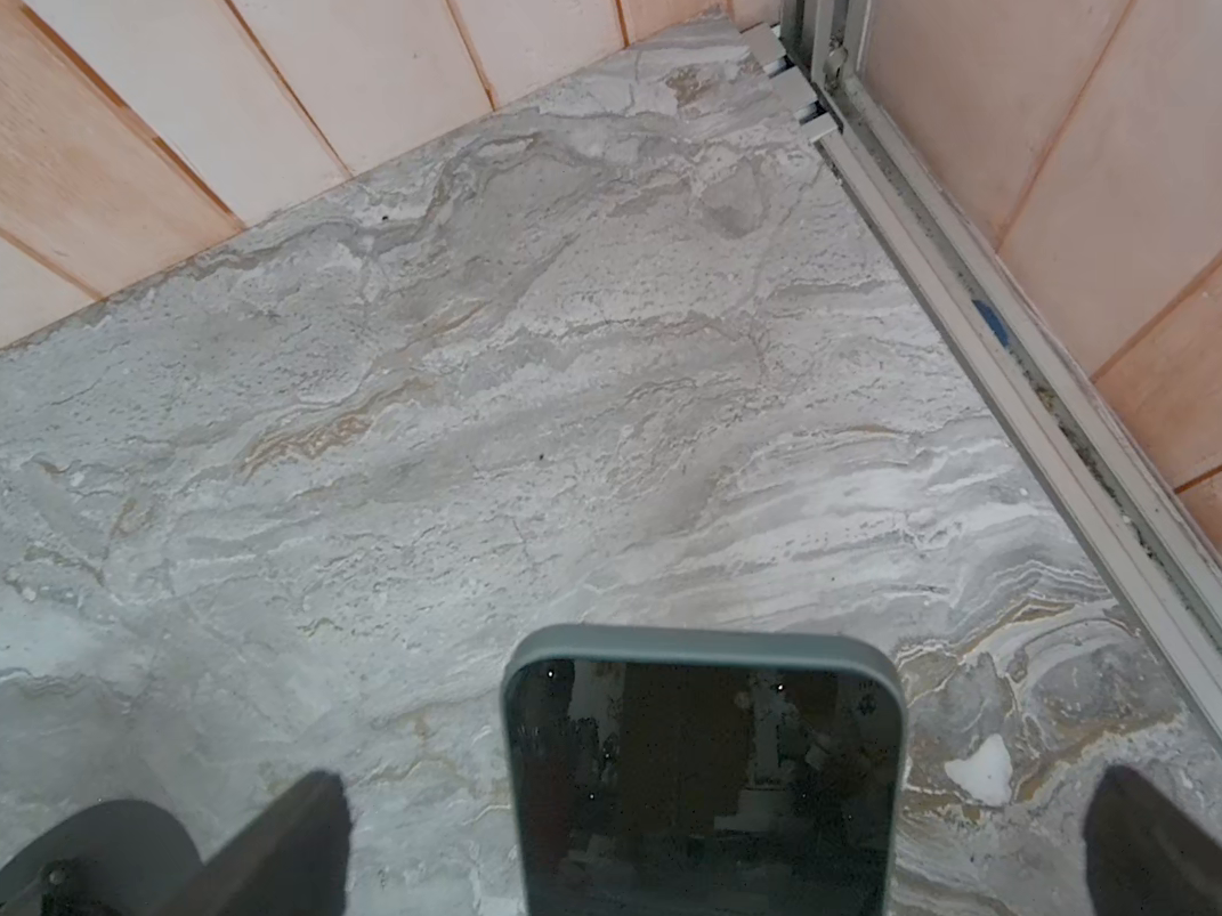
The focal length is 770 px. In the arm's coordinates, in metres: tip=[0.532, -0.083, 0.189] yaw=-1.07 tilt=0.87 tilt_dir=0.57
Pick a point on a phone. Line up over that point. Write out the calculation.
Phone: pixel (703, 752)
Spot straight below the gripper: (727, 781)
Gap right in the picture ≈ -0.004 m
Gap up in the picture ≈ 0.005 m
Picture right, in the arm's axes = (cos(yaw), sin(yaw)) = (cos(-1.07), sin(-1.07)) = (0.480, -0.877)
Picture up, in the arm's axes = (-sin(yaw), cos(yaw)) = (0.877, 0.480)
Move = gap right × picture right + gap up × picture up = -0.004 × (0.480, -0.877) + 0.005 × (0.877, 0.480) = (0.002, 0.006) m
Target = tip + move = (0.532, -0.083) + (0.002, 0.006) = (0.534, -0.077) m
Length of the move = √(0.002² + 0.006²) = 0.006 m
Lined up to begin with (within 0.02 m)? 0.006 < 0.02, so yes
